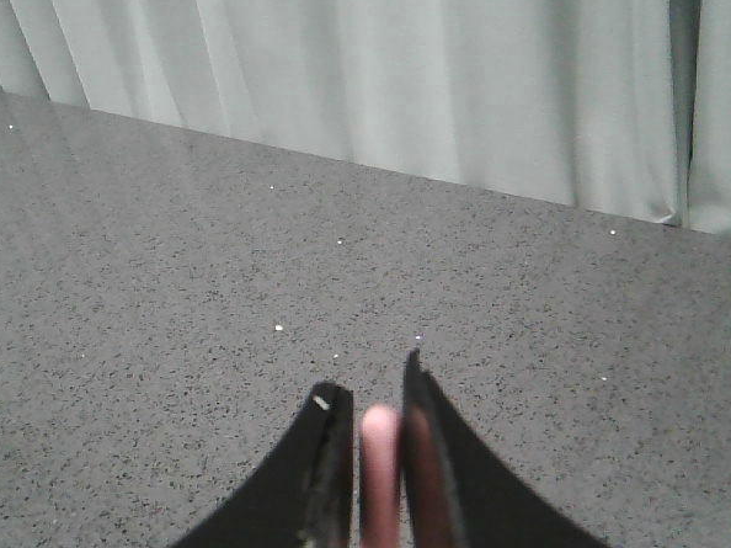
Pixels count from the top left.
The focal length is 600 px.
measured depth of pixel (615, 14) = 45.7 centimetres.
camera range to pixel (311, 494) = 7.6 centimetres.
lens-to-pixel (393, 163) distance = 65.5 centimetres.
pixel (537, 120) minus pixel (39, 392) depth = 10.1 centimetres.
camera depth of pixel (174, 48) = 73.4 centimetres.
distance from camera to pixel (559, 308) = 45.0 centimetres.
